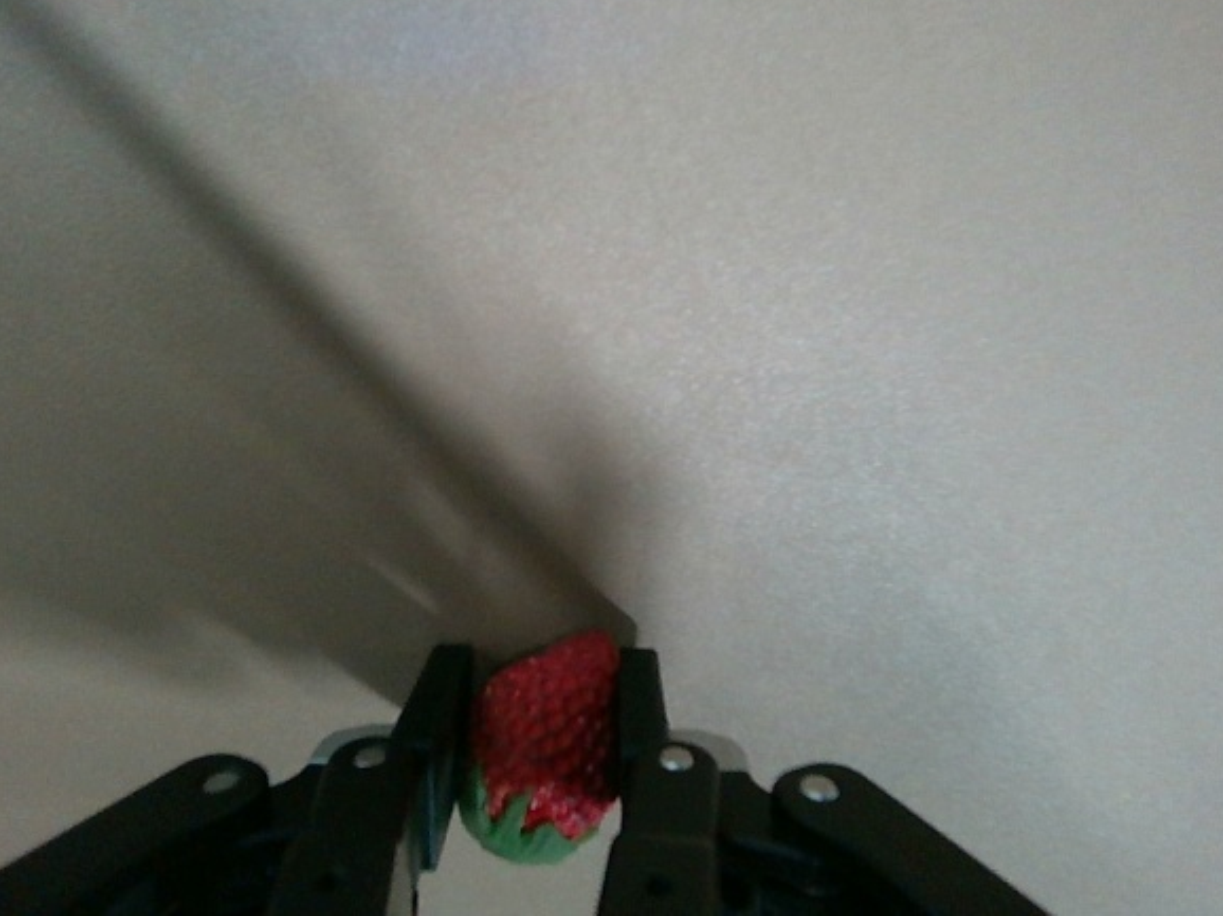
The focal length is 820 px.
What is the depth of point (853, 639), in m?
0.159
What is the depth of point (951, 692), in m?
0.165
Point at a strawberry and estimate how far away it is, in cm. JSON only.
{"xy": [549, 733], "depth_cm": 13.6}
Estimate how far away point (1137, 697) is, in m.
0.171
